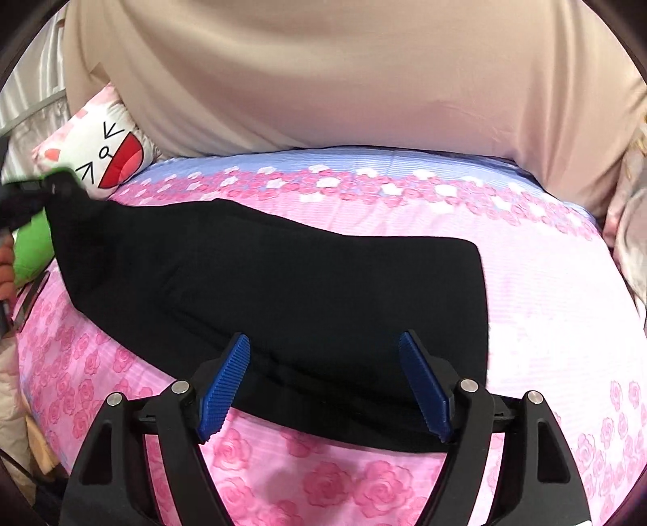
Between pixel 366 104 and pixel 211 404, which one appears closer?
pixel 211 404

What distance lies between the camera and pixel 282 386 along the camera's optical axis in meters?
0.156

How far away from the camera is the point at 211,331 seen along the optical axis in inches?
7.26

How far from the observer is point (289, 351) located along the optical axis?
16.2 cm

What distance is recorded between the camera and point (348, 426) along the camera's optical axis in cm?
13.6

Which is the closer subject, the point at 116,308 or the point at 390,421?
the point at 390,421

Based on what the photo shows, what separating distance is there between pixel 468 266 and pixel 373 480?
0.583 feet

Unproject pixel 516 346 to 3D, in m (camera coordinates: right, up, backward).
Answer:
(0.168, -0.065, -0.166)

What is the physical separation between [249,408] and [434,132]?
1.549 ft

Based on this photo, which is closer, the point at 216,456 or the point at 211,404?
the point at 211,404

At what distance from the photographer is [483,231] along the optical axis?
280 millimetres

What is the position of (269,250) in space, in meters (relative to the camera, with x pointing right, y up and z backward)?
(-0.051, 0.020, -0.227)

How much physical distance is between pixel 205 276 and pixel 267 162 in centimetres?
34.8

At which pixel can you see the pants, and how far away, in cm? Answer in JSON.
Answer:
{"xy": [283, 291], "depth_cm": 19.6}

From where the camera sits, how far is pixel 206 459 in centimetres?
12.3

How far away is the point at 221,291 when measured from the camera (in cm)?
20.4

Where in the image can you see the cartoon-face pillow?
(109, 158)

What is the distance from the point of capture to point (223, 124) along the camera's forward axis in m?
0.456

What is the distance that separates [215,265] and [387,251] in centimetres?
15.7
